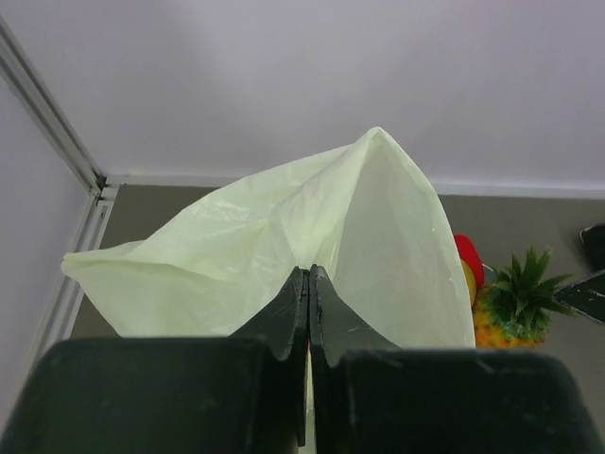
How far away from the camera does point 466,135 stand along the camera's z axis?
0.606 m

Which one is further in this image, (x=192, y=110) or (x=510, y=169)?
(x=510, y=169)

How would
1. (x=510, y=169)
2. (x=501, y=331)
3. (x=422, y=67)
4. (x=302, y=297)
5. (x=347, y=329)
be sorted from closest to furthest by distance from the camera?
(x=347, y=329)
(x=302, y=297)
(x=501, y=331)
(x=422, y=67)
(x=510, y=169)

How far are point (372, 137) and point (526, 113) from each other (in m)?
0.480

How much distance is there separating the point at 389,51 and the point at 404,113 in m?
0.109

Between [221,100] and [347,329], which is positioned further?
[221,100]

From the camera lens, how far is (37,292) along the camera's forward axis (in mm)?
554

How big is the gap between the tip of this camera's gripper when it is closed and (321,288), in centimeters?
3.4

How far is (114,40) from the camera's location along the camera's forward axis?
0.471m

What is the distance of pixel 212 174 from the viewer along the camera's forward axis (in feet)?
2.258

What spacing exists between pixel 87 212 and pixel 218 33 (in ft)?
1.326

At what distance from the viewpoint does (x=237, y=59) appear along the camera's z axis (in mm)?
493

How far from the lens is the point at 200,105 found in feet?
1.828

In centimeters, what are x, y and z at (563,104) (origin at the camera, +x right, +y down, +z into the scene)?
(38.9, -18.6, 55.3)

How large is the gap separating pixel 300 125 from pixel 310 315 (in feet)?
1.730

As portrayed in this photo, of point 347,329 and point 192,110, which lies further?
point 192,110

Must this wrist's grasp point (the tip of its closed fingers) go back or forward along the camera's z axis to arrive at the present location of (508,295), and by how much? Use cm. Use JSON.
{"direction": "forward", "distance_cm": 27.7}

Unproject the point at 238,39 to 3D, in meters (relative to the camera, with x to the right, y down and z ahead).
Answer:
(-0.088, -0.241, 0.471)

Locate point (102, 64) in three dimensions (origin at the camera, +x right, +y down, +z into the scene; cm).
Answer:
(-28.0, -22.3, 50.0)

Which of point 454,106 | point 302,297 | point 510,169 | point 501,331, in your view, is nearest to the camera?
point 302,297

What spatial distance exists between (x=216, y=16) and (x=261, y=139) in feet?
0.671

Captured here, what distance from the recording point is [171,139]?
2.019 feet

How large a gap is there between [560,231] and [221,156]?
619 millimetres

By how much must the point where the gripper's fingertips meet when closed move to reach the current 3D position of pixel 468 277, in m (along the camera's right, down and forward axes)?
(0.201, 0.043, 0.311)

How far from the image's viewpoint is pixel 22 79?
496 millimetres

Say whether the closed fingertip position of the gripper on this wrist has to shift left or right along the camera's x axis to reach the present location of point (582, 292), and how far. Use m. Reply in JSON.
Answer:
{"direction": "right", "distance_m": 0.255}

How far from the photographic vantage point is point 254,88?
1.746 feet
